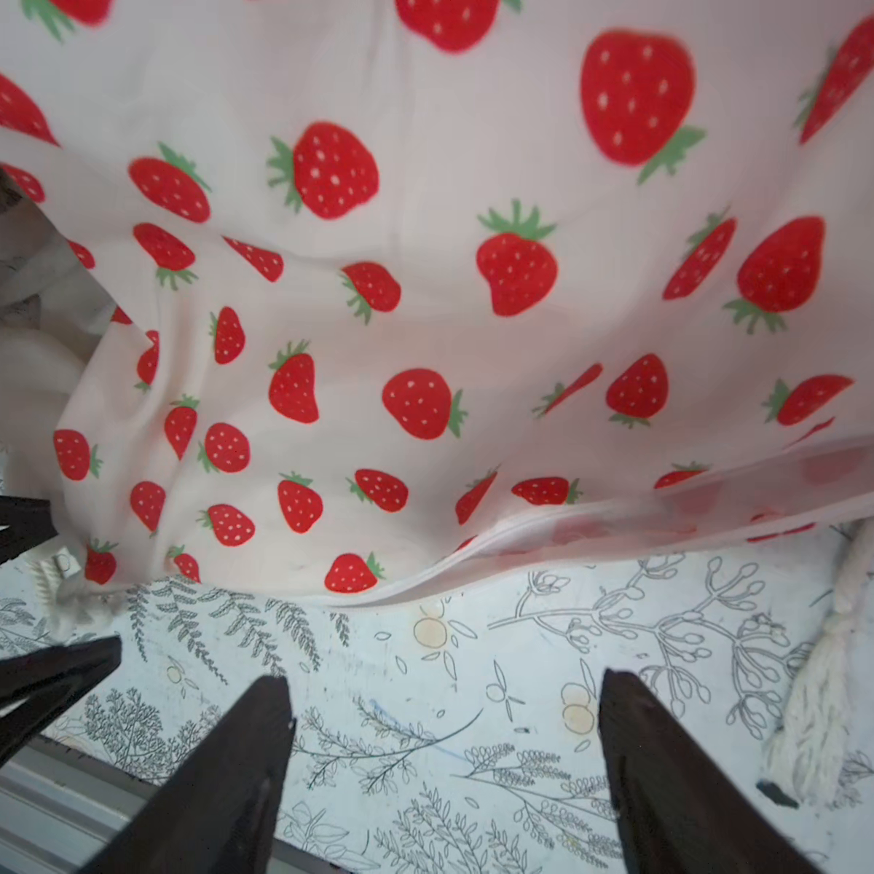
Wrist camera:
Quick one: depth of the strawberry fabric at pixel <556, 280>?
(A) 10.1 cm
(B) 2.8 cm
(C) 5.3 cm
Answer: (A)
How far must the arm move sideways so the gripper is aligned with the strawberry fabric at pixel <556, 280>?
(A) right by 2.2 cm
(B) left by 2.2 cm
Answer: (A)
I need to know whether the grey fern-and-flower sheet at pixel <444, 772> is less than 6 cm from the hand's fingertips.
(A) Yes
(B) No
Answer: (B)
Find how much the strawberry fabric at pixel <556, 280> is above or below the end effector axis, per the wrist camera.
(A) up by 6.9 cm
(B) down by 6.9 cm
Answer: (A)
